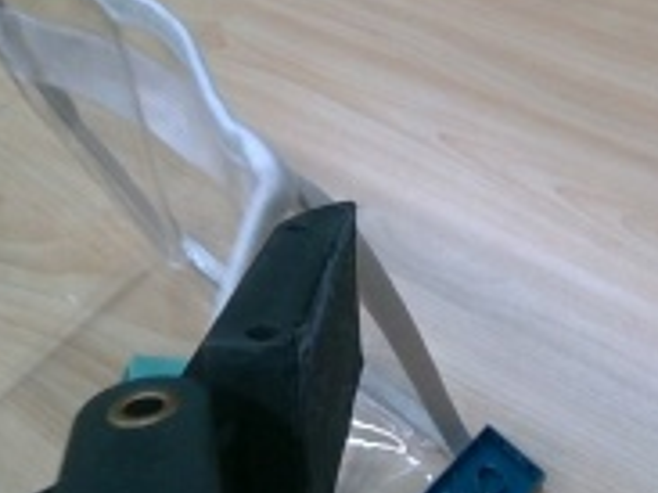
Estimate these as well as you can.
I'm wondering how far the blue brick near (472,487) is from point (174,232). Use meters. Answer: Roughly 0.21 m.
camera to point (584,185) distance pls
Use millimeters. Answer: Roughly 389 mm.
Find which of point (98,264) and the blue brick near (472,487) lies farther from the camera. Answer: Point (98,264) lies farther out.
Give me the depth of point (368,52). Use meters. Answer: 0.48 m from the camera.
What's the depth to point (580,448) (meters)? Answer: Roughly 0.32 m.
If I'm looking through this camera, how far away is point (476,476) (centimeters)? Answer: 31 cm.
